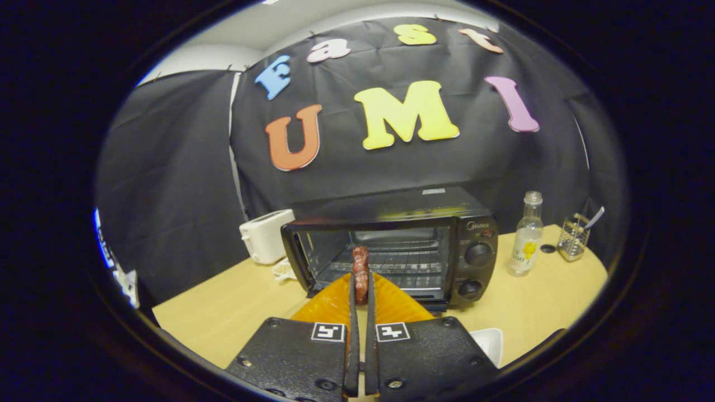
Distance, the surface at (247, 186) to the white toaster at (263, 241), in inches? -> Around 20.2 inches, point to point.
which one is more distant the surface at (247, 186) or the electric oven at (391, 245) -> The surface at (247, 186) is more distant.
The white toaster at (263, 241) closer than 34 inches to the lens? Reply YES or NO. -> YES
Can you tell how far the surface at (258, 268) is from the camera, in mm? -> 582 millimetres, roughly.
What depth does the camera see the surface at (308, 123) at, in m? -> Around 0.663 metres.
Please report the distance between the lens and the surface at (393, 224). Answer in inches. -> Its depth is about 10.0 inches.
